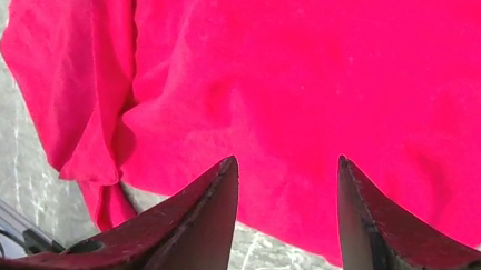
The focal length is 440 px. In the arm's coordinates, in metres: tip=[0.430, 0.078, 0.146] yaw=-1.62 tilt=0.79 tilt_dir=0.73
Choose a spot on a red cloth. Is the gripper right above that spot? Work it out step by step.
Red cloth: at (286, 10)
Spot straight below the gripper: (420, 86)
Error right in the picture ≈ -0.086 m
Error up in the picture ≈ 0.036 m
Picture right, in the arm's axes = (cos(yaw), sin(yaw)) = (cos(-1.62), sin(-1.62)) = (-0.049, -0.999)
Picture up, in the arm's axes = (-sin(yaw), cos(yaw)) = (0.999, -0.049)
Move = error right × picture right + error up × picture up = -0.086 × (-0.049, -0.999) + 0.036 × (0.999, -0.049) = (0.040, 0.084) m
Target = tip + move = (0.430, 0.078) + (0.040, 0.084) = (0.470, 0.162) m
Length of the move = √(0.040² + 0.084²) = 0.093 m
Lined up (within 0.02 m)? 0.093 ≥ 0.02, so no
